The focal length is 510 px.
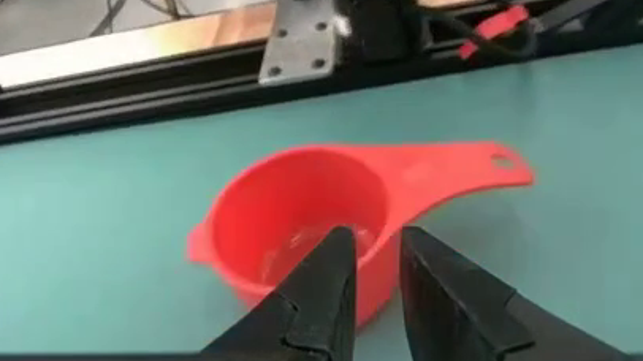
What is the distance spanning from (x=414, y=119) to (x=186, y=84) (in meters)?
0.18

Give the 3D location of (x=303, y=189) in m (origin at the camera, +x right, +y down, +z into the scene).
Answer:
(-0.008, 0.004, 0.237)

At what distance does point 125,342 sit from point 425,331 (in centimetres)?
18.6

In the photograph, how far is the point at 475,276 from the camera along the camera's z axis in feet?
0.26

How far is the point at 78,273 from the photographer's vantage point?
0.27 metres

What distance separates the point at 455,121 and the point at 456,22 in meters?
0.07

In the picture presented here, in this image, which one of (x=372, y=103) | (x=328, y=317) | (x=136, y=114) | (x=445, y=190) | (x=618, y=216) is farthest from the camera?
(x=136, y=114)

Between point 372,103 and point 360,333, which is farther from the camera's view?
point 372,103

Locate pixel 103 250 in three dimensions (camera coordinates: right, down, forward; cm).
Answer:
(-11.6, 3.7, 27.6)

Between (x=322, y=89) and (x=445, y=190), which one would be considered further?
(x=322, y=89)

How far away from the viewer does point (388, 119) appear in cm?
30.4

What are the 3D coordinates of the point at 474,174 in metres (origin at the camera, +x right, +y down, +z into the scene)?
(0.061, -0.002, 0.203)

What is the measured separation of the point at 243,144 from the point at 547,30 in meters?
0.20

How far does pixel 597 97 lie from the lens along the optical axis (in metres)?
0.28

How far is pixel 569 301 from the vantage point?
0.653ft

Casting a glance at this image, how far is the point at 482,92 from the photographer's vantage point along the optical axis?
30.5 cm

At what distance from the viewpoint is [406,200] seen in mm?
196

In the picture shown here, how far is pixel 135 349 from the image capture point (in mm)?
228

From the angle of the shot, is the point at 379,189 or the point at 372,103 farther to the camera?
the point at 372,103

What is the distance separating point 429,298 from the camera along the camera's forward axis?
0.269ft

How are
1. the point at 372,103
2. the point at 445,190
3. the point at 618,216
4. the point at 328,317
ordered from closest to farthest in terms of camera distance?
the point at 328,317 < the point at 445,190 < the point at 618,216 < the point at 372,103

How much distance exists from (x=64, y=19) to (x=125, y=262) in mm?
3092

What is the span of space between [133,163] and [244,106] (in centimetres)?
8.0
